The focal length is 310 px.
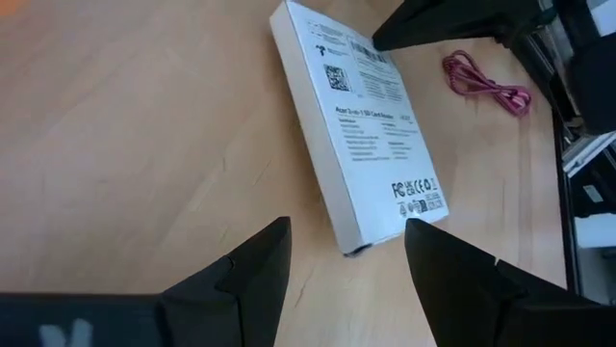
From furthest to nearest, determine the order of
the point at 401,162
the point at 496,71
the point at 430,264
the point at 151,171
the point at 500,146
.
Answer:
the point at 496,71 > the point at 500,146 > the point at 401,162 > the point at 151,171 > the point at 430,264

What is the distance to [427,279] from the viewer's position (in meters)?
0.087

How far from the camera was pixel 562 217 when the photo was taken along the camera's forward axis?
344 millimetres

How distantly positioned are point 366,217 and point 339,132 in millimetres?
39

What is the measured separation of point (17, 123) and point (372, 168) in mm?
128

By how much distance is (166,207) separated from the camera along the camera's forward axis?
0.109 meters

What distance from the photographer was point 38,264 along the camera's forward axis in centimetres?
8.5

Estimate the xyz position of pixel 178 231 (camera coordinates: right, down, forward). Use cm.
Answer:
(-4.6, 1.9, 10.8)

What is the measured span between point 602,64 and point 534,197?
0.217 meters

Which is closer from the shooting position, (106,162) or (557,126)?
(106,162)

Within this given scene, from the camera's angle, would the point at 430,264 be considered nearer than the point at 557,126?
Yes

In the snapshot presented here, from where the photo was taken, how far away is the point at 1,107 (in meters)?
0.090

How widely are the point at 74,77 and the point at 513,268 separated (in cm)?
14.0

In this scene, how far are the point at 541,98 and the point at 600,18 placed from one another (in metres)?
0.341

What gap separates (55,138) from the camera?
0.095 metres

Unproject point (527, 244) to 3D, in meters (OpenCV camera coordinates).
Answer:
(0.189, 0.059, 0.270)

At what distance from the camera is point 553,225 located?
1.052 ft

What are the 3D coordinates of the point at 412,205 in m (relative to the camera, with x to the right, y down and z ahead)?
(0.051, 0.015, 0.156)

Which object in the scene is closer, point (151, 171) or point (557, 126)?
point (151, 171)

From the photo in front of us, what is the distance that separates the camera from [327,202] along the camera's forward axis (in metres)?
0.133

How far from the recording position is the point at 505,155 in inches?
11.60

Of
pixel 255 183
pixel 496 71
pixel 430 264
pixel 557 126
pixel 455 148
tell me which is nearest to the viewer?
pixel 430 264
